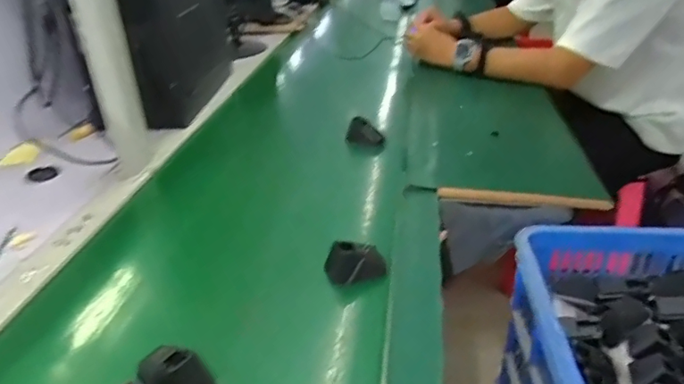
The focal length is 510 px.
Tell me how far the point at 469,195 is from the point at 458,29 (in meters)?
0.802

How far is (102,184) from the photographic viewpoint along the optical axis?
78.4 centimetres

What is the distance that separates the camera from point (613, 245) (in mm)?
710

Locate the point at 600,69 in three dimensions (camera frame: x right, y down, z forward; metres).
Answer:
(0.559, -0.266, 1.106)

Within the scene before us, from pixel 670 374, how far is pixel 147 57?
90.8 cm

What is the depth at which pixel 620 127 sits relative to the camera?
1319mm

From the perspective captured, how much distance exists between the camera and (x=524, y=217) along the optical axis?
0.753 m

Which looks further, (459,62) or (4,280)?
(459,62)

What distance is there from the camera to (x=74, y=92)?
0.912m

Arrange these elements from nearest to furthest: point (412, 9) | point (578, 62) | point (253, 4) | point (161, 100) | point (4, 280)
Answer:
point (4, 280)
point (161, 100)
point (578, 62)
point (253, 4)
point (412, 9)

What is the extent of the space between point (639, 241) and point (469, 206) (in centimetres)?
23.4

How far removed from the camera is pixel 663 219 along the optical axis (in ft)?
4.963

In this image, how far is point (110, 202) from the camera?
0.744m

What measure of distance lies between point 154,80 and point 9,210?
0.329 metres

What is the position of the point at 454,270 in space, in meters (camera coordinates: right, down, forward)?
(0.180, 0.125, 0.820)

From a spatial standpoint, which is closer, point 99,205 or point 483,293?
point 99,205

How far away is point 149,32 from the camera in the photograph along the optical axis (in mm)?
918

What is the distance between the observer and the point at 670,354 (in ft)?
1.825

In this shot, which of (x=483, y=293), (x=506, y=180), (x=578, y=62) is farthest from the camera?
(x=483, y=293)

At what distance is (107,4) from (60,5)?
0.304 feet

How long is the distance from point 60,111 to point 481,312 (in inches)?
42.85

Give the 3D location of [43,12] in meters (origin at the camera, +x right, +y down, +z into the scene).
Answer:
(-0.443, -0.267, 0.757)

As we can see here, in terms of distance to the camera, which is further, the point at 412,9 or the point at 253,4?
the point at 412,9
